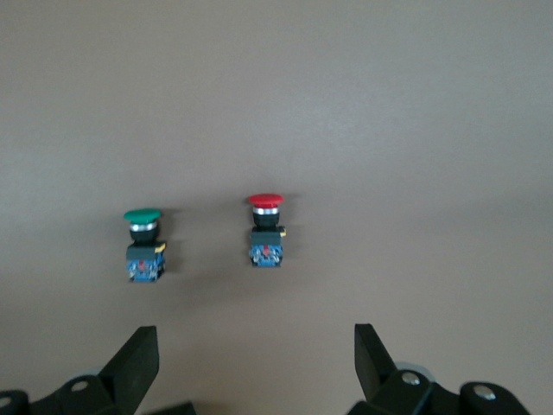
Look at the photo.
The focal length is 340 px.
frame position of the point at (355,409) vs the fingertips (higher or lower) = Lower
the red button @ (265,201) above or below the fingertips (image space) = Above
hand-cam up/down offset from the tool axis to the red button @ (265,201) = Up 4 cm
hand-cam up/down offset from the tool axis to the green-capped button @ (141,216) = Up 3 cm
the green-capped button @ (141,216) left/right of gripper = Left
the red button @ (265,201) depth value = 36 cm
